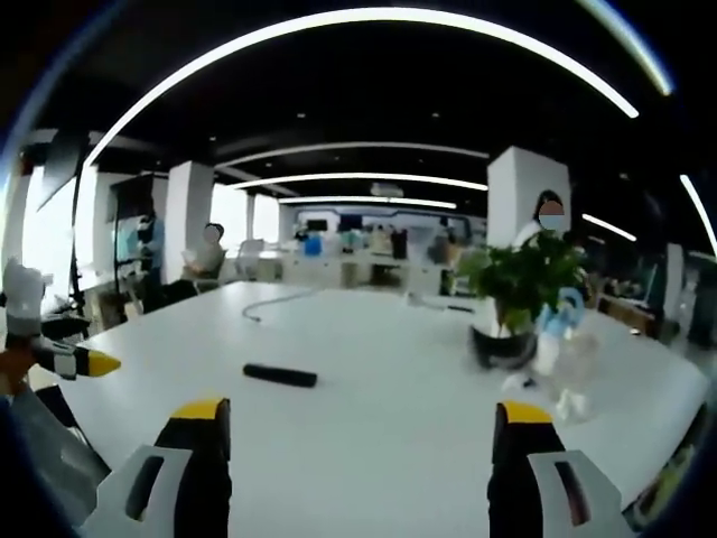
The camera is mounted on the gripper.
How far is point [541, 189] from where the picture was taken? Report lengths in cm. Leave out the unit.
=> 225.9
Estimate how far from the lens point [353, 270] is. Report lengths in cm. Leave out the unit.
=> 368.8
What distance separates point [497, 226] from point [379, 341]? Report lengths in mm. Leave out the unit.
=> 3361
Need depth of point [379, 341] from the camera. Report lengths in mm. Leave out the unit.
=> 614
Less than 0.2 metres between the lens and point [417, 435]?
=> no
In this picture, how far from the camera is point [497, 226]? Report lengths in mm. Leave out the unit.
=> 3067
